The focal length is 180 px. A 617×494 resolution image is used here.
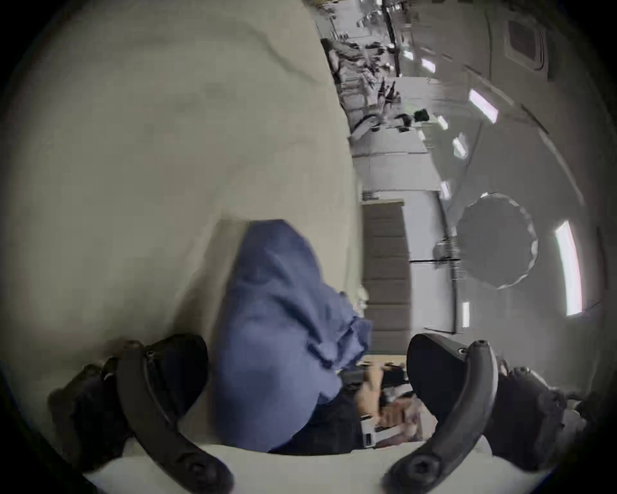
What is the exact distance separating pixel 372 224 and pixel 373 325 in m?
0.722

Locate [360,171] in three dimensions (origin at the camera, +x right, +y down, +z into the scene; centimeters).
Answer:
(93.6, -138.0, 306.2)

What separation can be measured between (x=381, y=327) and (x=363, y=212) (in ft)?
2.862

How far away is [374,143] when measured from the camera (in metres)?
3.277

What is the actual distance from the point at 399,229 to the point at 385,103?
171.9 centimetres

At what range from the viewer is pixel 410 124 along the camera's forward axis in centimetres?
183.2

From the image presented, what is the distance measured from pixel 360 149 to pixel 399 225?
2.779 metres

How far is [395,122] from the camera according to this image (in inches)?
73.63

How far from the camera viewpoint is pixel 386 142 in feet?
10.489

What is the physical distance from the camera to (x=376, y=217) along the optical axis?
1342 mm

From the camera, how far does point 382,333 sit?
0.964 metres

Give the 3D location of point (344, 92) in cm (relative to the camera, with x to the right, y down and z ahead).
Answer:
(81.2, -353.9, 312.1)

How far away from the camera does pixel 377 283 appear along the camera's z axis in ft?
3.649

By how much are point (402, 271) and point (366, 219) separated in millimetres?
486

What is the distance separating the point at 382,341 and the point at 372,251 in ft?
1.957

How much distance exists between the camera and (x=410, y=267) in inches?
43.32

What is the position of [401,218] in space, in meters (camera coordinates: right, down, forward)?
(0.706, -0.221, 1.277)
